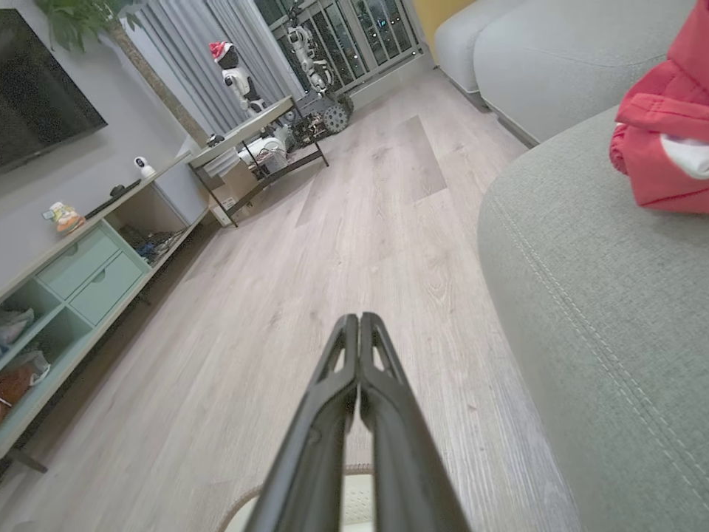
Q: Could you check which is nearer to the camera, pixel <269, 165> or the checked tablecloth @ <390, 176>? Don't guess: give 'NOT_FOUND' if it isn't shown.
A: NOT_FOUND
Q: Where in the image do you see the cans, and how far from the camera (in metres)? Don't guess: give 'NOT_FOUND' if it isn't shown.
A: NOT_FOUND
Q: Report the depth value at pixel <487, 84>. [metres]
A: 1.36
